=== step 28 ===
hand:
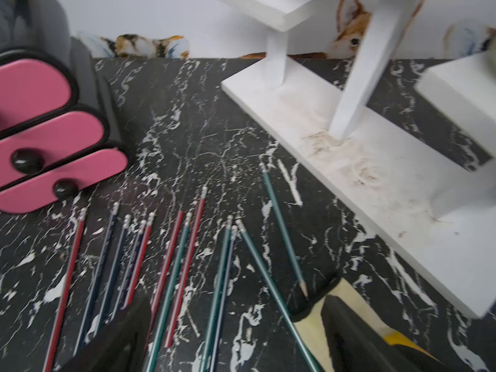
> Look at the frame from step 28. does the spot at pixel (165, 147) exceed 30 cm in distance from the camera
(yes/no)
yes
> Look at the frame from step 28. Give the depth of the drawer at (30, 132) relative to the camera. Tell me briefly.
Looks like 23.0 cm.
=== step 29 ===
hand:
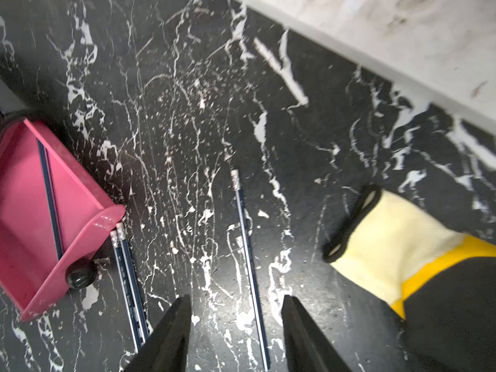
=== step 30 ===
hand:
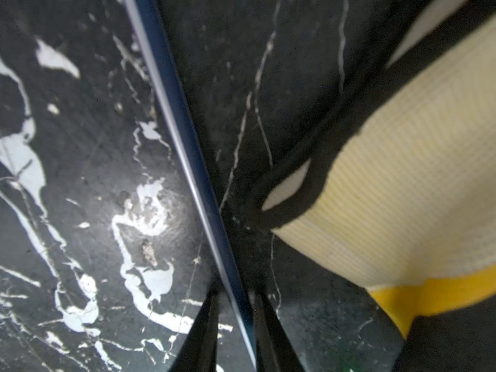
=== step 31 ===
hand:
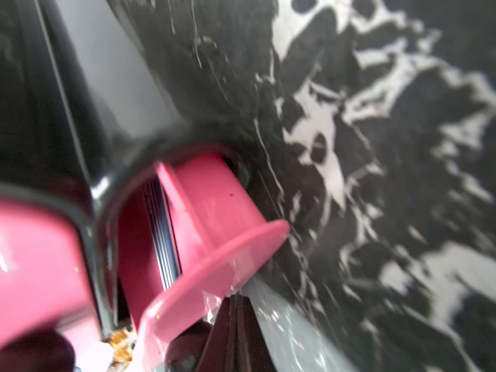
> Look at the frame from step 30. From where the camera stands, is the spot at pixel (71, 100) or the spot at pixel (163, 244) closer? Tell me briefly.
The spot at pixel (71, 100), I think.
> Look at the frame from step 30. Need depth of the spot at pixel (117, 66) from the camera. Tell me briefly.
Its depth is about 5.4 cm.
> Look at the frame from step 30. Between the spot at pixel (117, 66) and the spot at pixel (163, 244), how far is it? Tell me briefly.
That's roughly 5.6 cm.
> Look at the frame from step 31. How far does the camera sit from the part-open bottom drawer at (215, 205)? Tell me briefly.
I'd say 7.1 cm.
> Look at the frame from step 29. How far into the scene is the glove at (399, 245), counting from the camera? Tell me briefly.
17.6 cm, roughly.
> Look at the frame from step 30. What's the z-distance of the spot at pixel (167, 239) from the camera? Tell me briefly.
7.7 cm or so.
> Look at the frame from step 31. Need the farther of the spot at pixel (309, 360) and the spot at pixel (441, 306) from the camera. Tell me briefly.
The spot at pixel (309, 360) is deeper.
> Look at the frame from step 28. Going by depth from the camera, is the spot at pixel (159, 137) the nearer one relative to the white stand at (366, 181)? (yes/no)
no
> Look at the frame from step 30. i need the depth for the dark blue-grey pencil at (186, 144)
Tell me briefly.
The dark blue-grey pencil at (186, 144) sits about 6.1 cm away.
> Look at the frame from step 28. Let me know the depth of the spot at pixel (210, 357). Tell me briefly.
Depth: 21.5 cm.
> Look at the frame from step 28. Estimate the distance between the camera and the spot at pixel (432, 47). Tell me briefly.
I'd estimate 43.4 cm.
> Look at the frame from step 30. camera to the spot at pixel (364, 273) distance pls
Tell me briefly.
It's 7.5 cm away.
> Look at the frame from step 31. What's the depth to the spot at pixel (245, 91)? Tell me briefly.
Approximately 8.9 cm.
